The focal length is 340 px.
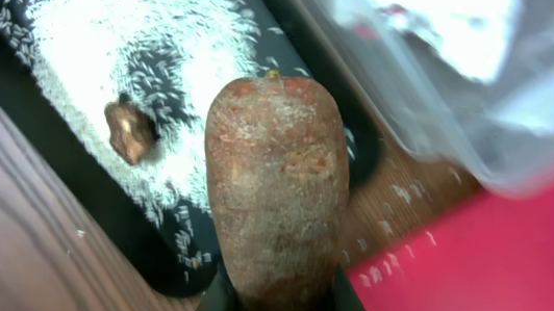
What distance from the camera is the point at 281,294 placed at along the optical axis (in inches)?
2.90

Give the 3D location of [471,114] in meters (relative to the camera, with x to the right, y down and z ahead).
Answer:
(0.146, -0.031, 0.251)

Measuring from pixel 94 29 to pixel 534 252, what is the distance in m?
0.378

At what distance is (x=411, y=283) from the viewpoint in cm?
26.8

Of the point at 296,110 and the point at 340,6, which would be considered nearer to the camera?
the point at 296,110

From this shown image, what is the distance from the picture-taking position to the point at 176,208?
10.21 inches

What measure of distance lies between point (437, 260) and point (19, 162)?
0.335m

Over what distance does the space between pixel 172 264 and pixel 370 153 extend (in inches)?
6.83

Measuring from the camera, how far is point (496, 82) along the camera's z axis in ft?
0.800

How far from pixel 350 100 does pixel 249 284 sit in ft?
0.655

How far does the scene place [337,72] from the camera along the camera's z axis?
0.248 metres

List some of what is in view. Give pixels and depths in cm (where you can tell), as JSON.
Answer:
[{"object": "clear tub", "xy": [533, 129]}, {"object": "brown root-like stick", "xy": [275, 181], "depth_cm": 6.5}, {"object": "rice grains", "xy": [86, 35], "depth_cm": 24.2}, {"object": "black tray", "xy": [106, 223], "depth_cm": 23.3}]

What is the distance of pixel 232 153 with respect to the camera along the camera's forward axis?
0.217 ft

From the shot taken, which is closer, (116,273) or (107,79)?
(107,79)

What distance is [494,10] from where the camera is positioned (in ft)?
0.686

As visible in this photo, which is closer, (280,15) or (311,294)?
(311,294)

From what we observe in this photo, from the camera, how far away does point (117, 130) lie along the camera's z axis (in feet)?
0.772

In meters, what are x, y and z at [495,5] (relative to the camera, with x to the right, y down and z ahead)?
(0.136, -0.094, 0.208)
